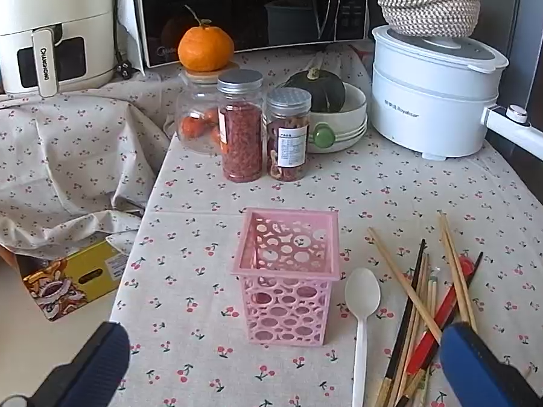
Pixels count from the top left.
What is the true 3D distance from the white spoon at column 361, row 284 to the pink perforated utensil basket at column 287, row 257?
3.2 inches
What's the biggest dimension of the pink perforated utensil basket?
4.7 inches
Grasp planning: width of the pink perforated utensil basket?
2.9 inches
